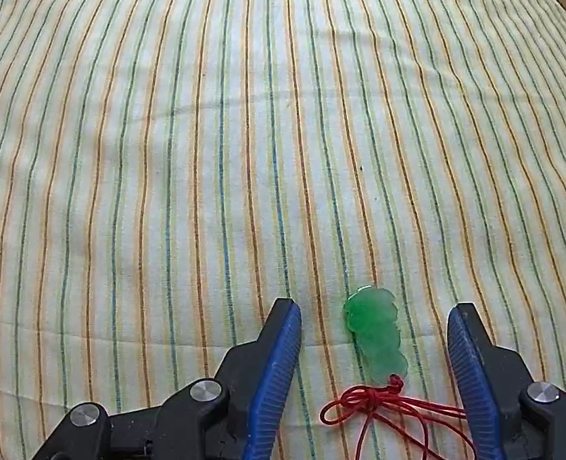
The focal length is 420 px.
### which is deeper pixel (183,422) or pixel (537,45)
pixel (537,45)

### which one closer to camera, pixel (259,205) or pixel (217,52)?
pixel (259,205)

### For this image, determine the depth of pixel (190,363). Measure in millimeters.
117

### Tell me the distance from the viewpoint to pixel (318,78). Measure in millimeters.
158

